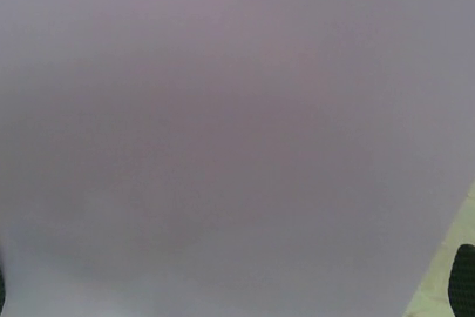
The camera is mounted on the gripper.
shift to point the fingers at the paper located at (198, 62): Left 0.6 cm and up 3.7 cm
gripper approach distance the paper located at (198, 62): 2.0 cm
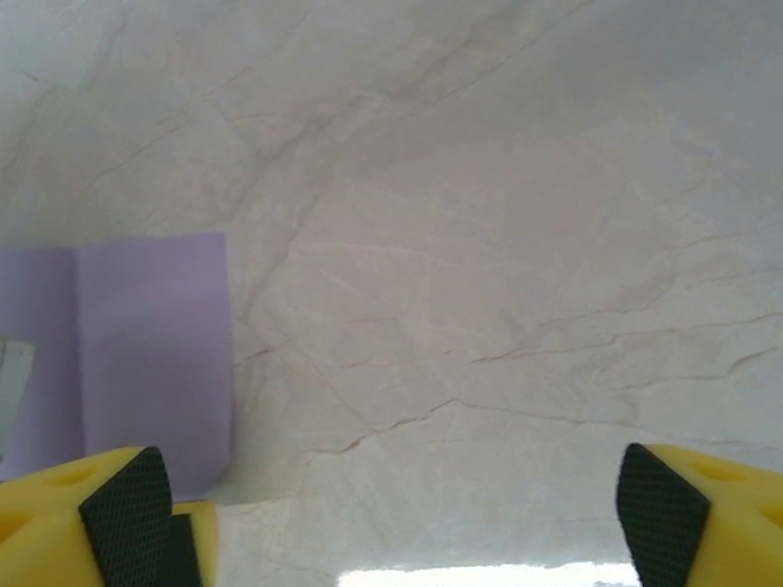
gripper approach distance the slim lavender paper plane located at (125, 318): 16.4 cm
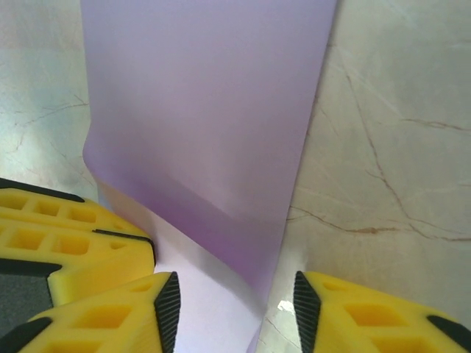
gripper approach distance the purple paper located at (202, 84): 2.9 cm
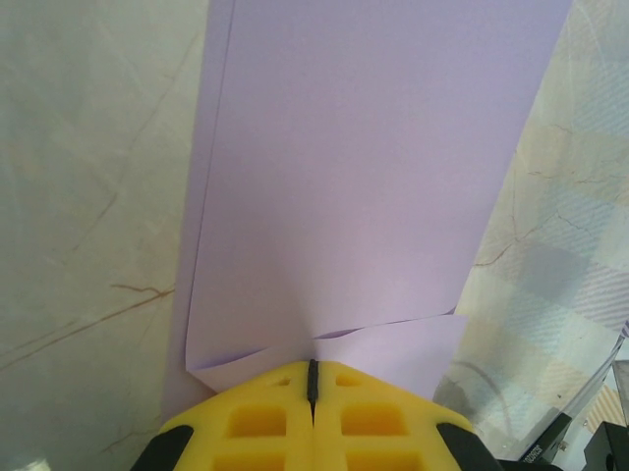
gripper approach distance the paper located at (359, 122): 0.9 cm
